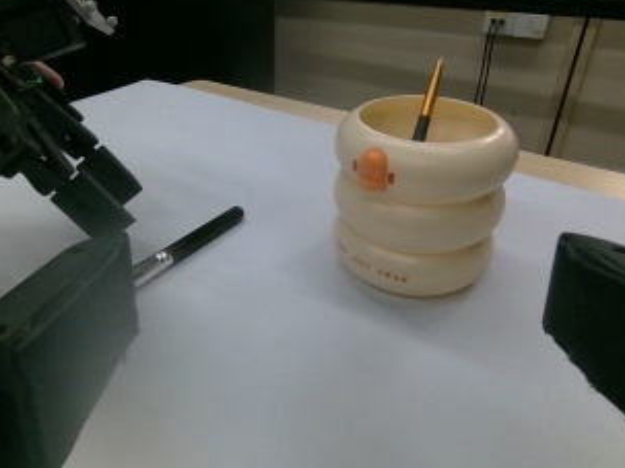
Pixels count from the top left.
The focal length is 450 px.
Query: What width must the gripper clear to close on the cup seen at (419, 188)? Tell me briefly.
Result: The breadth of the cup seen at (419, 188) is about 9.5 cm.
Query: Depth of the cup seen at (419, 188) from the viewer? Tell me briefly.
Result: The cup seen at (419, 188) is at a depth of 22.5 cm.
